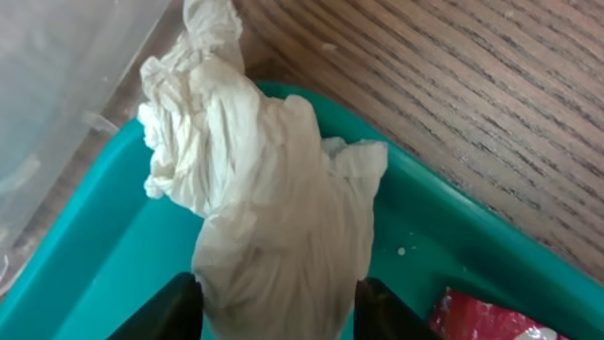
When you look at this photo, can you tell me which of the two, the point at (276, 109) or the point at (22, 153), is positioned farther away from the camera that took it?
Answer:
The point at (22, 153).
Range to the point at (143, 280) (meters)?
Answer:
~0.132 m.
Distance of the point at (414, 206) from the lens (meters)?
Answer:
~0.114 m.
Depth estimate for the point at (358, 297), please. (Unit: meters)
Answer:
~0.095 m.
